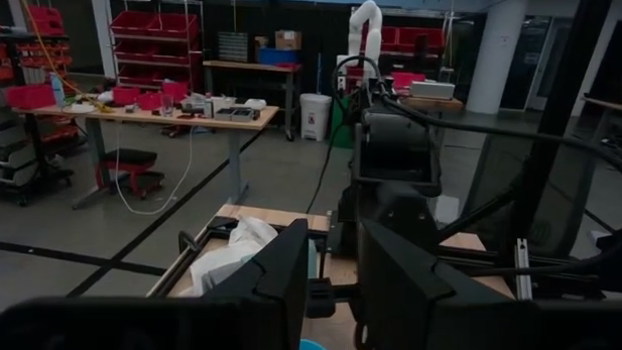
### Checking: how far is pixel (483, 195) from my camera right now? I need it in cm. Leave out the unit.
146.0

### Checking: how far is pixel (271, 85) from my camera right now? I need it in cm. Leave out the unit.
503.2

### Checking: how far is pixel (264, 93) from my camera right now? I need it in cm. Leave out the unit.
520.3

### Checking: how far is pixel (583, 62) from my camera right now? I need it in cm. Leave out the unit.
57.8

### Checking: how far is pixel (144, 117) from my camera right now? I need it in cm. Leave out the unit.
239.6

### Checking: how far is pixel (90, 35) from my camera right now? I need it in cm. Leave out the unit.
547.6

